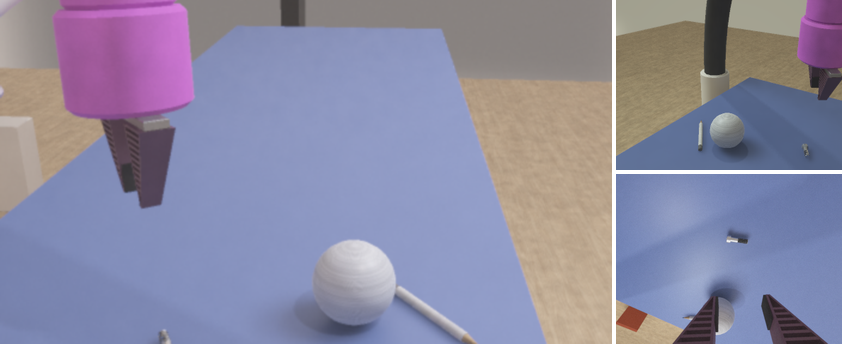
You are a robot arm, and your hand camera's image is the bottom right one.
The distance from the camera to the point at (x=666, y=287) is 29.1 centimetres.
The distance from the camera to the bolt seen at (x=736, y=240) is 21.5 centimetres.
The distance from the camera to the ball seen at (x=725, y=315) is 24.9 centimetres.
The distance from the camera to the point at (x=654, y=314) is 34.4 centimetres.
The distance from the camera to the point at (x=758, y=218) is 20.5 centimetres.
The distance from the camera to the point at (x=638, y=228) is 22.5 centimetres.
